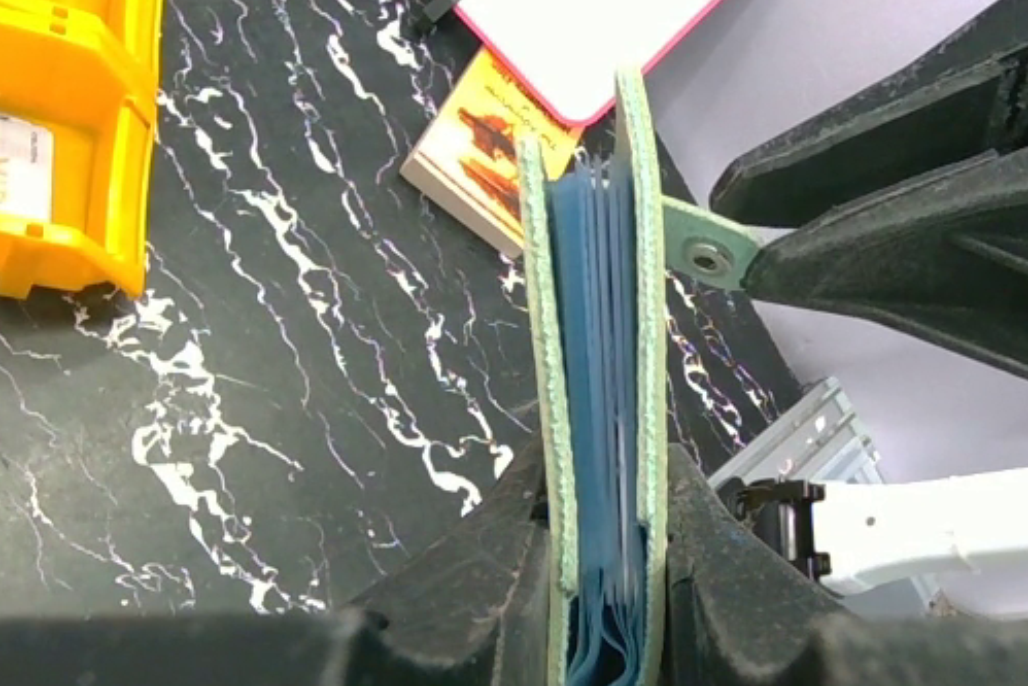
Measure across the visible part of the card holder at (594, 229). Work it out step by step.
True size ≈ 1.5 cm
Edge pixels: (542, 414), (664, 407)
Size in pixels = √((664 - 542)² + (414 - 407)²) = 122 px
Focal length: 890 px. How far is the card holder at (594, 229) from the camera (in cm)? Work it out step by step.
Distance = focal length × true size / size in pixels = 890 × 1.5 / 122 = 10.9 cm
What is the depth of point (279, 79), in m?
0.602
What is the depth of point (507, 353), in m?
0.648
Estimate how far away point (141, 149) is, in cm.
48.9
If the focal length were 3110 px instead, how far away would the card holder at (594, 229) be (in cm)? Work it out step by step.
Distance = focal length × true size / size in pixels = 3110 × 1.5 / 122 = 38.2 cm
